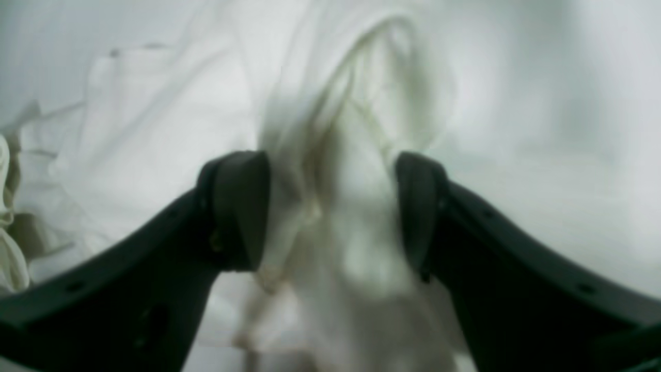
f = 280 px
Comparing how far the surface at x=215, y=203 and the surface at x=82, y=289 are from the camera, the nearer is the surface at x=82, y=289.
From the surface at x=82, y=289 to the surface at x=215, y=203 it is 32 mm.
